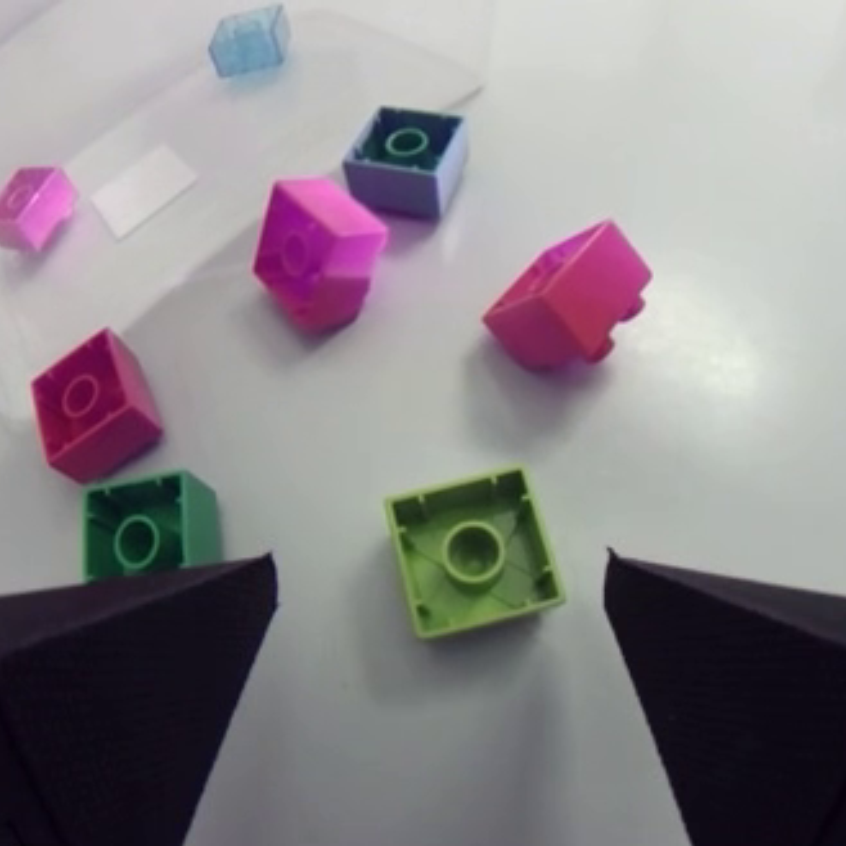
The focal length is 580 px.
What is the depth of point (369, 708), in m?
0.126
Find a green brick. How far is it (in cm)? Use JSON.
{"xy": [466, 525], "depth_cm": 12.1}
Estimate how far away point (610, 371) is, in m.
0.157
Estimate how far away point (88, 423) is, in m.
0.142
